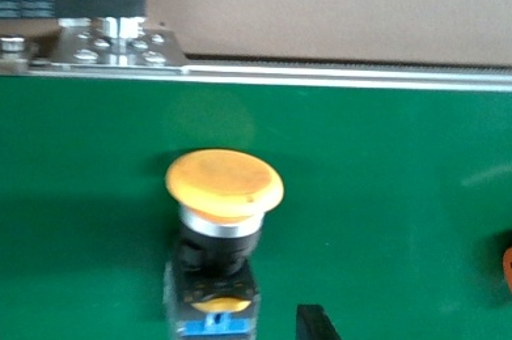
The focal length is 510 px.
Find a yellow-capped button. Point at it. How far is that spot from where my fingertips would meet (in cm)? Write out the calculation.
Where the fingertips would meet: pixel (150, 318), depth ≈ 16.4 cm
Yellow-capped button: pixel (228, 186), depth ≈ 18.0 cm
Ahead = object depth - fingertip depth = 18.0 - 16.4 = 1.6 cm
Right of the fingertips ≈ 2.7 cm
Down from the fingertips ≈ -4.1 cm
Straight-line distance = √(ahead² + right² + down²) = √(1.6² + 2.7² + (-4.1)²) = 5.2 cm
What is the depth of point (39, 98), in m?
0.175
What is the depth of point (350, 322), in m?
0.230
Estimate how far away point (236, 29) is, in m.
0.246
